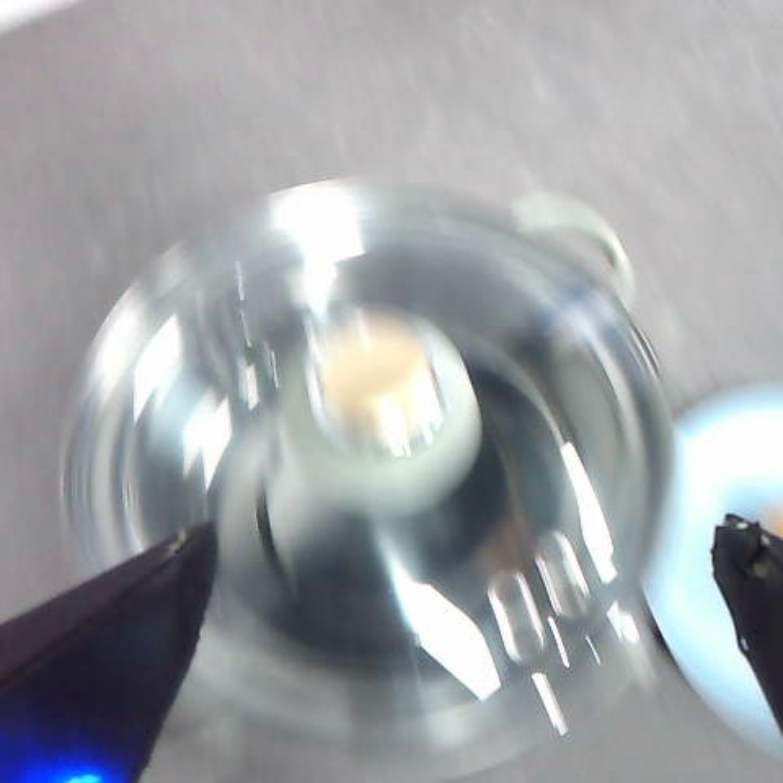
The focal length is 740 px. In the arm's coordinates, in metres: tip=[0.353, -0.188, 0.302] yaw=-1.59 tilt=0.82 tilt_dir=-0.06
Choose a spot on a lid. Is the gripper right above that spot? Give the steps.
Lid: pixel (403, 400)
Spot straight below the gripper: (450, 687)
Offset right in the image ~ -0.018 m
Offset up in the image ~ 0.073 m
Image right, in the arm's axes = (cos(yaw), sin(yaw)) = (cos(-1.59), sin(-1.59)) = (-0.019, -1.000)
Image up, in the arm's axes = (-sin(yaw), cos(yaw)) = (1.000, -0.019)
Move = offset right * image right + offset up * image up = -0.018 * (-0.019, -1.000) + 0.073 * (1.000, -0.019) = (0.073, 0.017) m
Goal = tip + move = (0.353, -0.188) + (0.073, 0.017) = (0.426, -0.171) m
Distance to move = sqrt(0.073**2 + 0.017**2) = 0.075 m
Lined up (within 0.02 m)? 0.075 >= 0.02, so no
